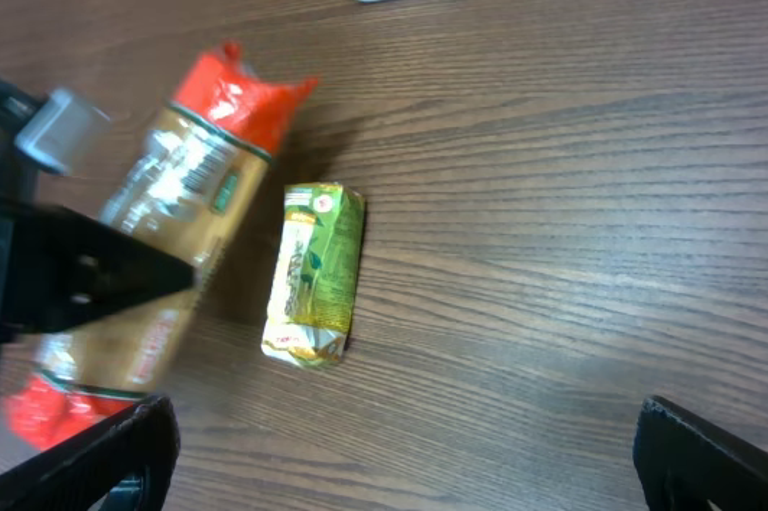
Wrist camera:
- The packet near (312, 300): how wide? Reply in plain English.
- Looks like 6 centimeters.
